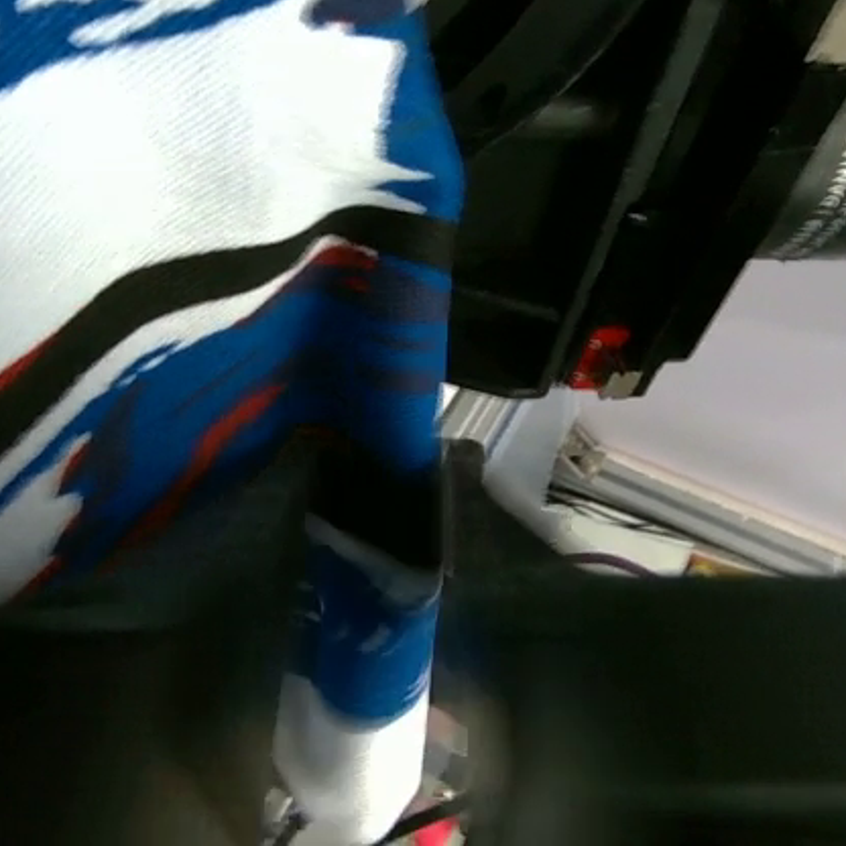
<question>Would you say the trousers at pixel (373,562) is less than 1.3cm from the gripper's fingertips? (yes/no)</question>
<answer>no</answer>
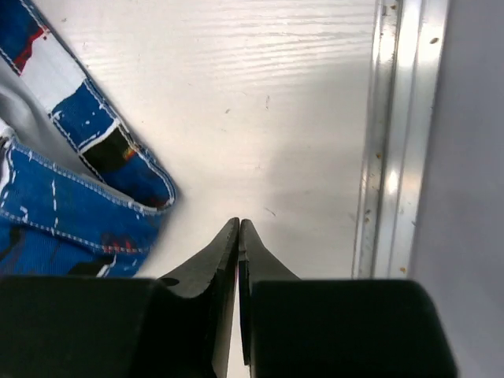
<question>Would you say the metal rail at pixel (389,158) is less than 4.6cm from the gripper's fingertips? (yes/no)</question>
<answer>no</answer>
